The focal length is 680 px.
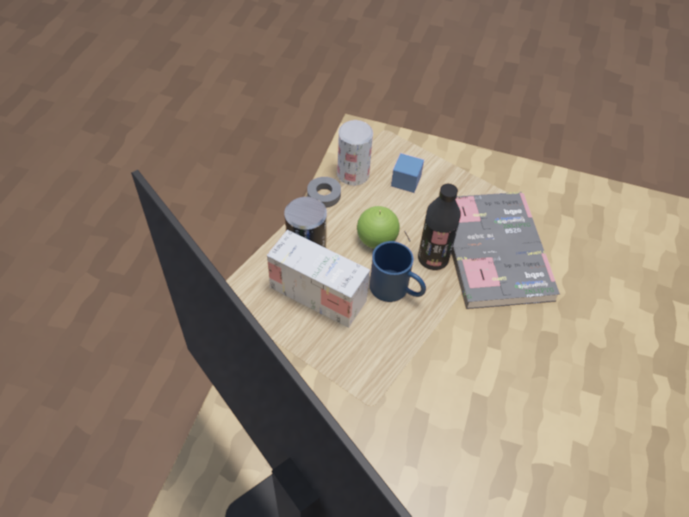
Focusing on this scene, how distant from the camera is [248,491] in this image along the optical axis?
98.8cm

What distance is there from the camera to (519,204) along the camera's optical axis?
4.314ft

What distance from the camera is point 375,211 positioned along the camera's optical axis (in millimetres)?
1229

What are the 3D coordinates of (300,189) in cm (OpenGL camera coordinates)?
(-14.4, 22.5, -219.0)

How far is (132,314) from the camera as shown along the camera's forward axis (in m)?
1.893

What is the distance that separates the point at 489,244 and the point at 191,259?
2.369 ft

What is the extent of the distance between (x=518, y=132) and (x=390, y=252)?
4.498ft

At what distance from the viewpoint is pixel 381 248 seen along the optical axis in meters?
1.178

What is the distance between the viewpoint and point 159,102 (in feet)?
7.919

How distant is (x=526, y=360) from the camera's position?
1141mm

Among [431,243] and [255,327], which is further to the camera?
[431,243]

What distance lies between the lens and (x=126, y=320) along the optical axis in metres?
1.880

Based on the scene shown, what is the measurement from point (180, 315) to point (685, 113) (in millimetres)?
2226

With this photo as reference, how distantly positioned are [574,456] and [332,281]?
1.529 feet

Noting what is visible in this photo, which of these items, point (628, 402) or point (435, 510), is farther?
point (628, 402)

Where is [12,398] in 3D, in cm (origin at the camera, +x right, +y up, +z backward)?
(-85.1, -35.9, -173.4)

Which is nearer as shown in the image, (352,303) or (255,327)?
(255,327)
